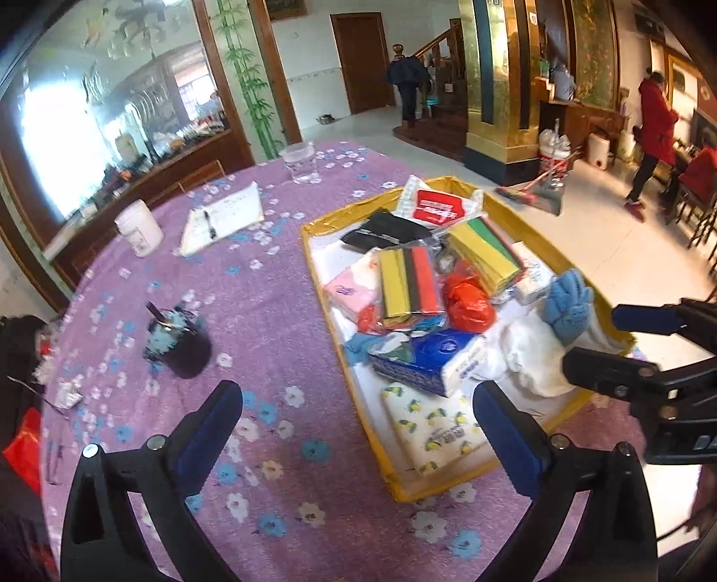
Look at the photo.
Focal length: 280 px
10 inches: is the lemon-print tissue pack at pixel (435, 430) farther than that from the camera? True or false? False
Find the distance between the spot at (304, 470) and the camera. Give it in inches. 7.3 inches
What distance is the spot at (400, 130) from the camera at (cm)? 284.9 centimetres
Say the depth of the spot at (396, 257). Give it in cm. 24.8 centimetres
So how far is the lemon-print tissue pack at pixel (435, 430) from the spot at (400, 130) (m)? 3.485 metres
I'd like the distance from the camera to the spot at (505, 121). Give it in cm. 144.3 centimetres
